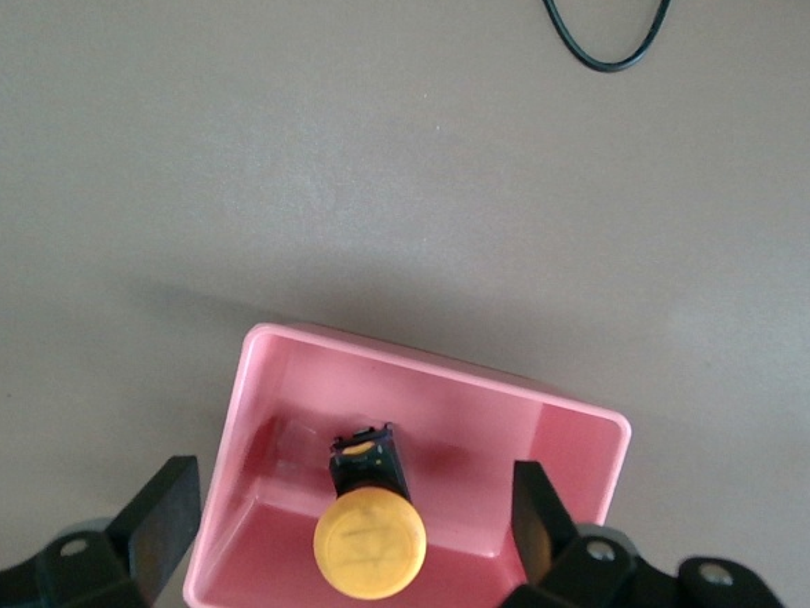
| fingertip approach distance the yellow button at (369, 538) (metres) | 0.014 |
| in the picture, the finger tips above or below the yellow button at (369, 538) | above |
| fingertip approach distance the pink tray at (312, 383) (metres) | 0.094 |
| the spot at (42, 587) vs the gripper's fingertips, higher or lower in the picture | lower |
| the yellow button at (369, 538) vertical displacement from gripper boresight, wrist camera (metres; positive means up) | -0.031 |
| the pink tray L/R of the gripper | left |
